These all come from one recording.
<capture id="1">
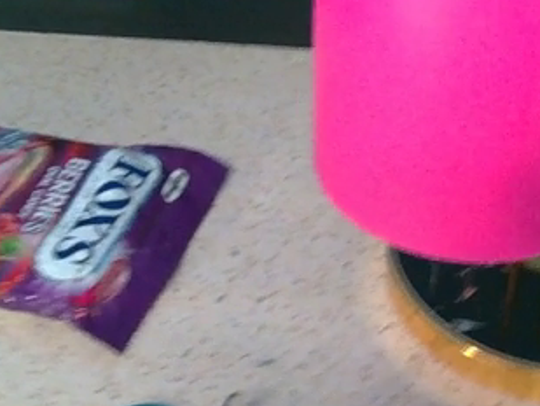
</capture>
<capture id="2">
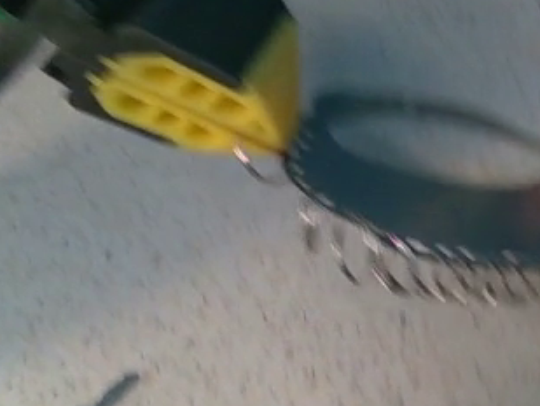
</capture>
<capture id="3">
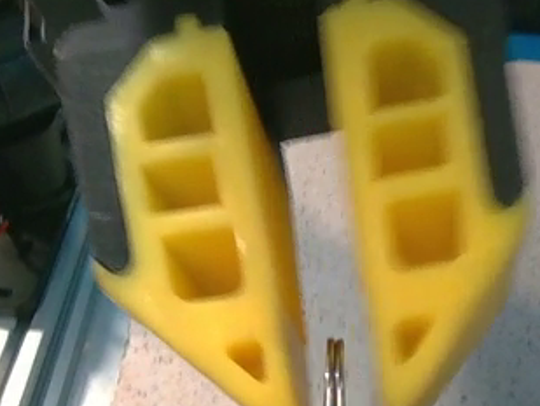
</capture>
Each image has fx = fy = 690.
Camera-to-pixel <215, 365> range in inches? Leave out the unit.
3.9
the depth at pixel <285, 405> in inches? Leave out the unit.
3.8
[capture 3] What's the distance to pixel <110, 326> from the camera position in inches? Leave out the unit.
16.2
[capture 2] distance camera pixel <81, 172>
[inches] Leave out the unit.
15.7
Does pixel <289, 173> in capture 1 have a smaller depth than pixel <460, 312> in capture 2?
No.
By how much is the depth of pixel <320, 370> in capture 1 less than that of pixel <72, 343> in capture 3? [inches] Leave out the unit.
3.5
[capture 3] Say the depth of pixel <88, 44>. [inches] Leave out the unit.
4.5
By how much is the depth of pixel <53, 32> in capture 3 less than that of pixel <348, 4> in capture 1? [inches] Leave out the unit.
0.8
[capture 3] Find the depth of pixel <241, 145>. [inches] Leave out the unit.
4.1
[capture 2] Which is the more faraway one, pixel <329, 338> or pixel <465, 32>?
pixel <465, 32>
